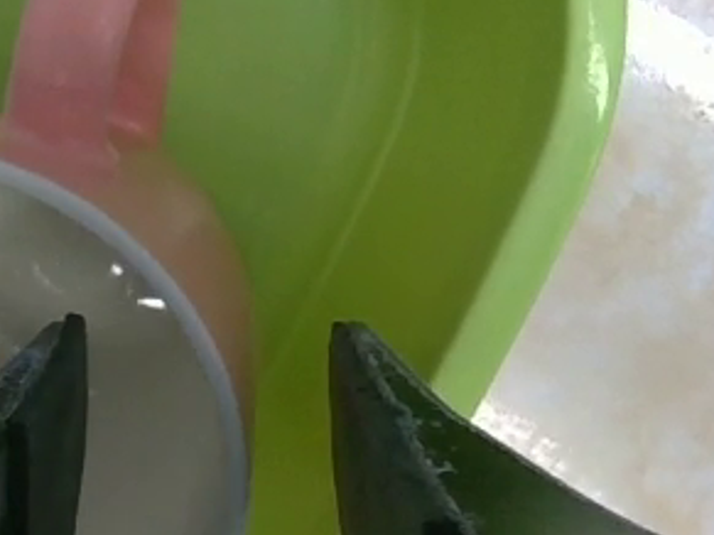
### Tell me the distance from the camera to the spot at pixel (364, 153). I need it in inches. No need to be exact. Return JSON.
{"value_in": 9}

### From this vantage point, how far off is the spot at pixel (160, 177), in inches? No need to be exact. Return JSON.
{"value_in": 6}

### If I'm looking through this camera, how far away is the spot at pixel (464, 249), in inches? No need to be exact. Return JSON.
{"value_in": 7}

